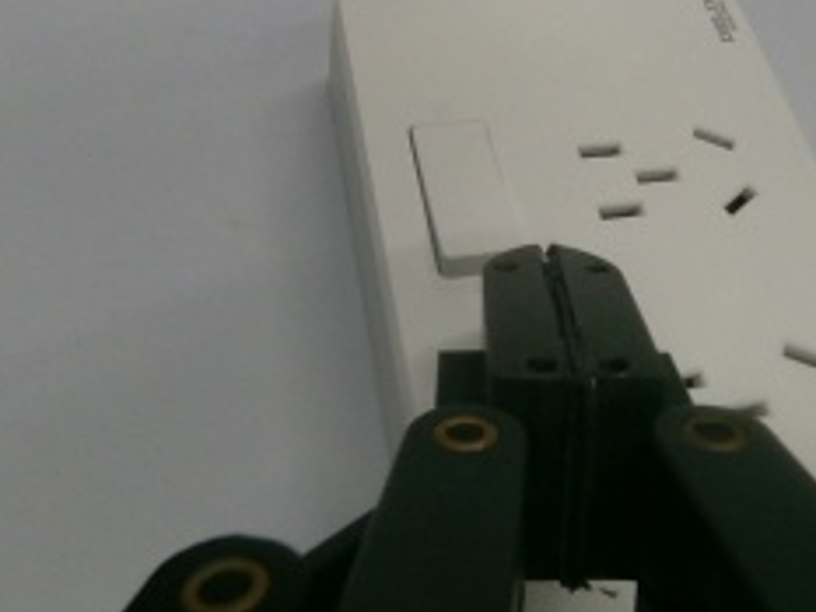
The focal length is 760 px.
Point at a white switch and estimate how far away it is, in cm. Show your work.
Position in the image: (467, 197)
Opposite edges: (428, 203), (507, 187)
Apparent size = sqrt((507 - 428)**2 + (203 - 187)**2) = 81 px
Actual size ~ 1.4 cm
Distance from the camera = focal length * actual size / apparent size = 760 * 1.4 / 81 = 13.1 cm
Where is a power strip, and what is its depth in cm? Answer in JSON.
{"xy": [565, 113], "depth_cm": 13.9}
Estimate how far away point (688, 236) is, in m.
0.131
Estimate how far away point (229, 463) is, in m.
0.125
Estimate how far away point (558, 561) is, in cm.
7.8
